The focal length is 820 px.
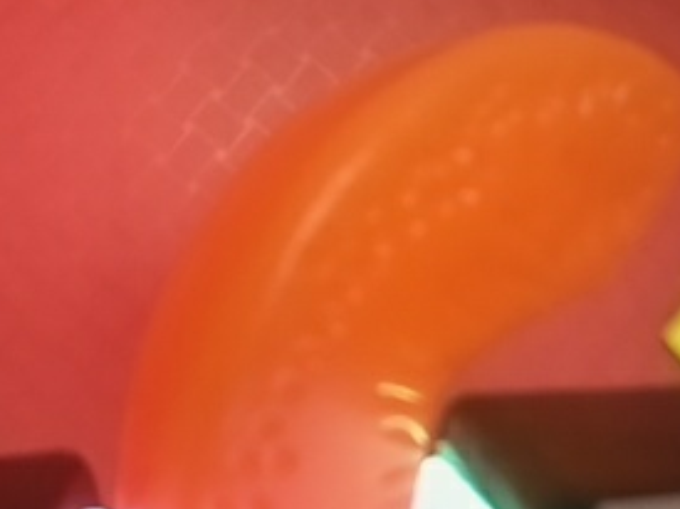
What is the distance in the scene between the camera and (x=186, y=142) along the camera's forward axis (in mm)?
158

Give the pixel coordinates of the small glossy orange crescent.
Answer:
(364, 408)

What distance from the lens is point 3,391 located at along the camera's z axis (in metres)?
0.156

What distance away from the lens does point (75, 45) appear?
0.155m

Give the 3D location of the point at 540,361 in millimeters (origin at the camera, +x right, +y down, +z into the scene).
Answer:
(40, 22, 167)

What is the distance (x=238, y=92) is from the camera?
0.159 meters

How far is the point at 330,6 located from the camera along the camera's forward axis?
16.1 centimetres

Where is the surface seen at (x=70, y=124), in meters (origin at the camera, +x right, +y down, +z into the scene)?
(-0.053, -0.025, 0.156)

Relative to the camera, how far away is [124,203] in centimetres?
15.7

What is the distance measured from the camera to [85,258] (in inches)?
6.17

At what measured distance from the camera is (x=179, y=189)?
15.8cm
